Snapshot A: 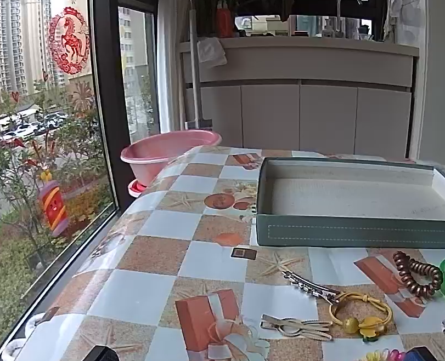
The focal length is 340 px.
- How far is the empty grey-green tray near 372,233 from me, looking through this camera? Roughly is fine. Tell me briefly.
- I'd estimate 33 centimeters.
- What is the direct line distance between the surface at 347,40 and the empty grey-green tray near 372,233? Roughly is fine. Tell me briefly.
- It comes to 144 centimeters.
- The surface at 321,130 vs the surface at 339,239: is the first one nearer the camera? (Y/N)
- N
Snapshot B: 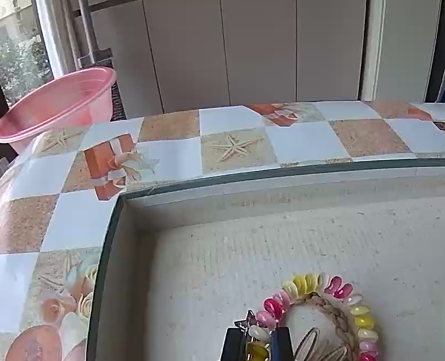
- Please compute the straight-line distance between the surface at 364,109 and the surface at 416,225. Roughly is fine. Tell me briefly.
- They're about 19 centimeters apart.
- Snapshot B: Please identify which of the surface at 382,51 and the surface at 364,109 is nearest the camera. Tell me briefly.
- The surface at 364,109 is nearer the lens.
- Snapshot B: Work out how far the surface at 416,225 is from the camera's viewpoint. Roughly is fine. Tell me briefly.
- Roughly 20 centimeters from the viewpoint.
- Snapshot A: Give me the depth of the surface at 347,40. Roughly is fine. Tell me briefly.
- That's 147 centimeters.
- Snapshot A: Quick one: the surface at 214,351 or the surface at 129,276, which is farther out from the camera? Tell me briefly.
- The surface at 129,276, by depth.
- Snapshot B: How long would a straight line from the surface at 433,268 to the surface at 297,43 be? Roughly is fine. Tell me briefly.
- About 129 centimeters apart.
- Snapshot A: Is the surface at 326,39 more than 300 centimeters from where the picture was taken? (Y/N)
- N
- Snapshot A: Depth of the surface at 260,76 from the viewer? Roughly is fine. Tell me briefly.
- I'd estimate 162 centimeters.
